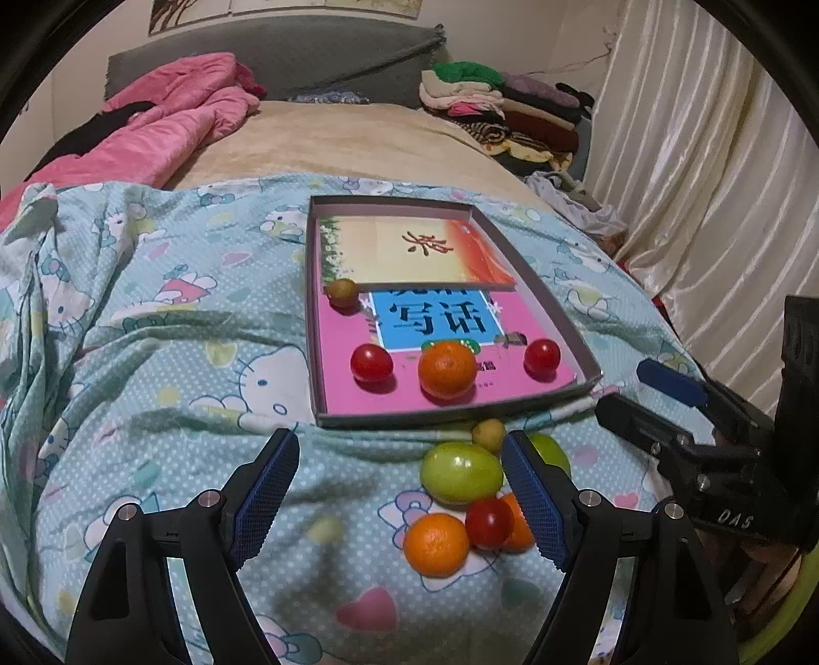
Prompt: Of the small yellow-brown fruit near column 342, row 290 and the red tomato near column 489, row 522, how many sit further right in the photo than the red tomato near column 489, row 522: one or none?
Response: none

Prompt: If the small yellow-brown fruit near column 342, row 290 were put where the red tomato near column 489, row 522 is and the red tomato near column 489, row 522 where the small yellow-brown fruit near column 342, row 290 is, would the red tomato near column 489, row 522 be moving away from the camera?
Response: yes

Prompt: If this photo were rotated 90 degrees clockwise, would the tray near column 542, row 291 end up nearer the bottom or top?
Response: bottom

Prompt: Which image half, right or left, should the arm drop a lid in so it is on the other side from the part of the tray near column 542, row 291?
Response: left

